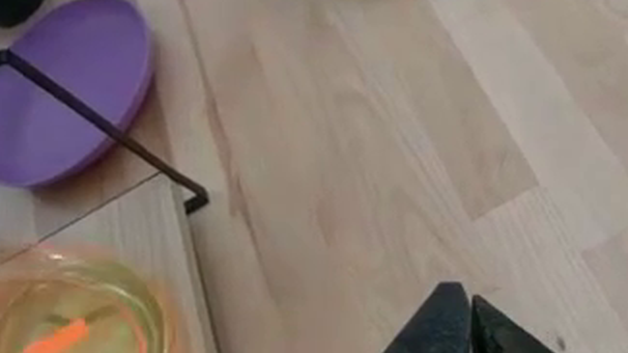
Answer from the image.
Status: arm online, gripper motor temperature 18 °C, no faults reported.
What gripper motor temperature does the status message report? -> The gripper motor temperature is 18 °C.
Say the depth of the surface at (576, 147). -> 14 inches
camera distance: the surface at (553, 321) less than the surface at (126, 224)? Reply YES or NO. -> YES
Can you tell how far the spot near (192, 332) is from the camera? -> 15 inches
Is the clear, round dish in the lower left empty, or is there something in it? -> There is something orange in it.
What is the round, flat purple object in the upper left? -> a plate
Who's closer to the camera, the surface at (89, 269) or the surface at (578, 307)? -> the surface at (578, 307)
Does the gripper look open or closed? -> closed
